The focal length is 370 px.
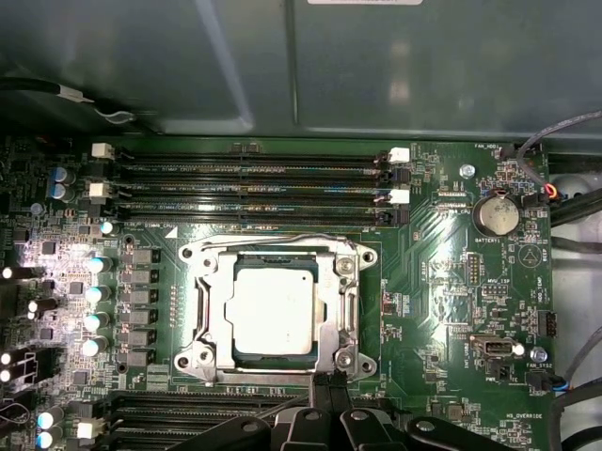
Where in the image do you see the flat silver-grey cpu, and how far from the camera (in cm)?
(273, 311), 18.5 cm

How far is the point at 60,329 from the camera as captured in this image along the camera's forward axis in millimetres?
193

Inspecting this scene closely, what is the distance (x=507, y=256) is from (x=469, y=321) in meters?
0.039

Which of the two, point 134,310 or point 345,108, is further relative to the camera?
point 134,310

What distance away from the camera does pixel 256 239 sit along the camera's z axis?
7.64 inches

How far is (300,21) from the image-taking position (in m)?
0.106

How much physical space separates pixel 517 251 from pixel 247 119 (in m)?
0.154

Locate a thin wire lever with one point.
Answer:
[310, 235]

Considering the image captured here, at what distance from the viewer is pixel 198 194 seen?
195mm

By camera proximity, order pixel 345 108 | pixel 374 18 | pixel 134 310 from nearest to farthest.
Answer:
1. pixel 374 18
2. pixel 345 108
3. pixel 134 310

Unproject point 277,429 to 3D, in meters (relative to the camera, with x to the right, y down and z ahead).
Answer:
(-0.006, 0.054, 0.100)

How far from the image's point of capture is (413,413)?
18.7 centimetres

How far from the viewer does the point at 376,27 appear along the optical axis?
108 millimetres

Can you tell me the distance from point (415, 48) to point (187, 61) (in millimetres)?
80

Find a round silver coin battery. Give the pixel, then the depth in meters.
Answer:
(495,214), 0.188 meters

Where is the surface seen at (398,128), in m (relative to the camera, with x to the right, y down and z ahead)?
(0.050, -0.052, 0.189)

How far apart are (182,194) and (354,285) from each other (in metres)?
0.100

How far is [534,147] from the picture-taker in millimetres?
187

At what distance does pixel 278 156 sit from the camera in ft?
0.640

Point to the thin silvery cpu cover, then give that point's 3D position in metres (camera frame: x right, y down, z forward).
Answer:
[342, 311], at (0.022, 0.040, 0.186)

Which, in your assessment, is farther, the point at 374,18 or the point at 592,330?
the point at 592,330
